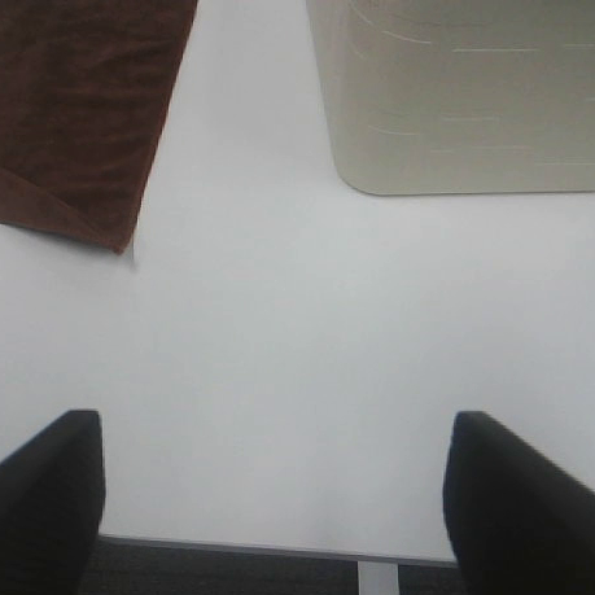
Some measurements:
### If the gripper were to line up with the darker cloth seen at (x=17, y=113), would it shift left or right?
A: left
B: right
A: left

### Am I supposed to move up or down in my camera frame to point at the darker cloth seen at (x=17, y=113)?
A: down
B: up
B: up

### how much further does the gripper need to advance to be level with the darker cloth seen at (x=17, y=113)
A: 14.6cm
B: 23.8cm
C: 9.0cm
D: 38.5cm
D: 38.5cm

